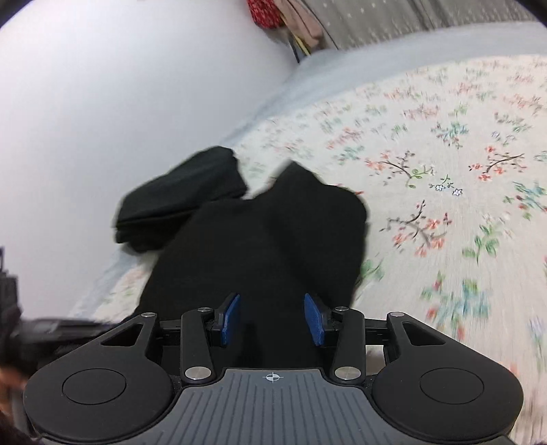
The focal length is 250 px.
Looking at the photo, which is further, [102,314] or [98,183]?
[98,183]

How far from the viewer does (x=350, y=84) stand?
1.626ft

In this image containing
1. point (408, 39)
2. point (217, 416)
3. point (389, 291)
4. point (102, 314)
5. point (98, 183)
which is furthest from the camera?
point (98, 183)

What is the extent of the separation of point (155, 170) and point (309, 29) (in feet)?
5.398

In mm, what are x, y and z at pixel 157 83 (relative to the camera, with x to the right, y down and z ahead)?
(-667, -875, 1132)

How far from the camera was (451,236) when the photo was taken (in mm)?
143

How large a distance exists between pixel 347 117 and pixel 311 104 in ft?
0.695

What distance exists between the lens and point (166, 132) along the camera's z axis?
1196 mm

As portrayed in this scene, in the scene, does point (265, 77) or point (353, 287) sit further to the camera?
point (265, 77)

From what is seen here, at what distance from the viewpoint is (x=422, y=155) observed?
0.684 ft

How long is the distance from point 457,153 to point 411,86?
0.230 m

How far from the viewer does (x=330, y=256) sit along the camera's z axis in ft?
0.534

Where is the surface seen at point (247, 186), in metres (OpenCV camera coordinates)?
(-0.042, -0.077, 0.376)

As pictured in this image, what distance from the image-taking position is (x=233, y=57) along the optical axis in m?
1.477

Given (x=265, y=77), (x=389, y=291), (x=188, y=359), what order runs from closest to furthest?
(x=188, y=359), (x=389, y=291), (x=265, y=77)

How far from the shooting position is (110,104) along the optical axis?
96.8 cm

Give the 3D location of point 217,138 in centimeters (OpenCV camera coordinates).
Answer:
(-34.4, -60.1, 143.1)

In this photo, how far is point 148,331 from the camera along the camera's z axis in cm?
7.4

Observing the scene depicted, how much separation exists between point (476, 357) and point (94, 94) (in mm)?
1505

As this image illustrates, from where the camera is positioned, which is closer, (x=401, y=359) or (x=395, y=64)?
(x=401, y=359)

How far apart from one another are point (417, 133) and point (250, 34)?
2097mm

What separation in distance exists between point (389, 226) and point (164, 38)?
5.736 ft

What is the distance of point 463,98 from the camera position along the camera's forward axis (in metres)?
0.224
